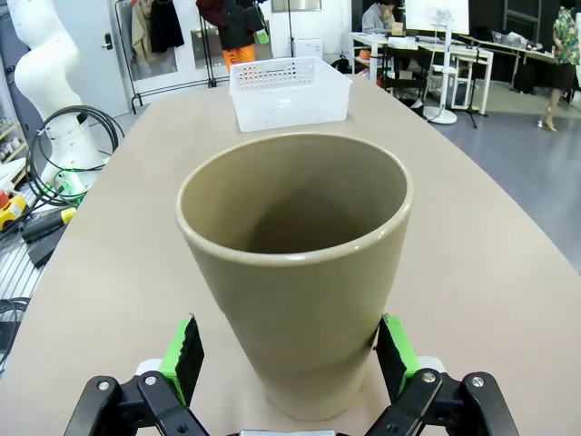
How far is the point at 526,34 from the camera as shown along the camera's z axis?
331.0 centimetres

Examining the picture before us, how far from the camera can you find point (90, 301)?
0.279m

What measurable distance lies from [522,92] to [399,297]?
5.204 m

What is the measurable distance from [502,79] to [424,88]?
8.147ft

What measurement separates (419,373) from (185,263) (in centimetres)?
26.6

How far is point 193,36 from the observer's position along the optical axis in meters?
3.213

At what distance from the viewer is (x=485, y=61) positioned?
2584 millimetres

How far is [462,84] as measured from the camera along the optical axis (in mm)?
2786

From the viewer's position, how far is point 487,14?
10.395 feet

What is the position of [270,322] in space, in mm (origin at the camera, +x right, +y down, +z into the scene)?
(-7, 32, 108)

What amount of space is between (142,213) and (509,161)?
2636 millimetres

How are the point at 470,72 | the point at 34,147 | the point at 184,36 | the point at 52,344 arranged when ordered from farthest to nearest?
the point at 184,36 → the point at 470,72 → the point at 34,147 → the point at 52,344

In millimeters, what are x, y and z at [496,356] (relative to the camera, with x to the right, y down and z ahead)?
(162, 101, 210)

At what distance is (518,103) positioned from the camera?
10.841 feet

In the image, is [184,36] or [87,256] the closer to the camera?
[87,256]

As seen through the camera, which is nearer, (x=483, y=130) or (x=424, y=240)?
(x=424, y=240)

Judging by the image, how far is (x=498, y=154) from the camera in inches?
87.56

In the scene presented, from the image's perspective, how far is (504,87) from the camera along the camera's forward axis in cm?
377.3

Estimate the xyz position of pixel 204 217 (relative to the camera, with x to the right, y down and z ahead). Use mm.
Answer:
(-35, -4, 129)

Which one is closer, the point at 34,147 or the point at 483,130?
the point at 34,147

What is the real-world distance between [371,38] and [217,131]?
2674 millimetres

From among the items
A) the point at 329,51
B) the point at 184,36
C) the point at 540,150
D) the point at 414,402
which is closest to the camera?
the point at 414,402

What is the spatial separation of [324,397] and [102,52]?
13.929 ft
